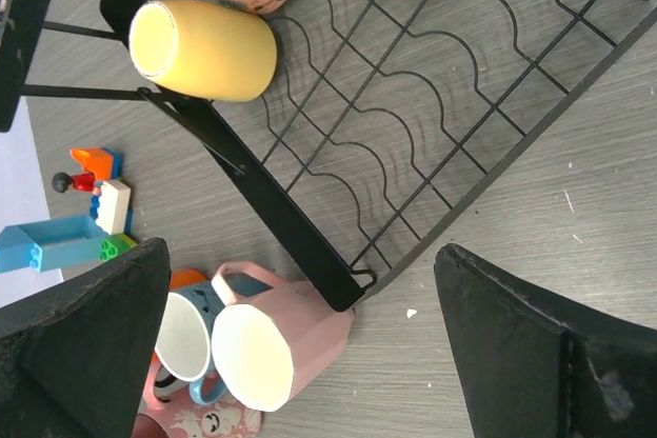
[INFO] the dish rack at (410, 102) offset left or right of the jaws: Right 0.079 m
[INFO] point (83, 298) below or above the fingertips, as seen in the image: Below
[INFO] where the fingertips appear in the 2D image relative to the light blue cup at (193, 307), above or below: Above
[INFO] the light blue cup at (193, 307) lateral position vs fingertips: Left 0.098 m
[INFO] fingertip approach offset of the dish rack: 0.195 m
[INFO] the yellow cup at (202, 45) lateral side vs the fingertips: Left
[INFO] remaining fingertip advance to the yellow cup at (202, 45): 0.226 m
